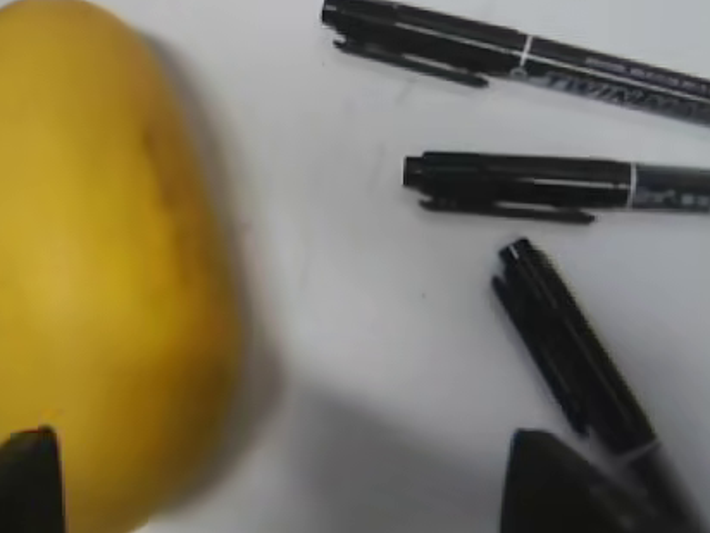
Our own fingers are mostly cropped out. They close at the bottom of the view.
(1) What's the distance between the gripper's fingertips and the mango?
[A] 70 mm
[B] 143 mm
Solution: A
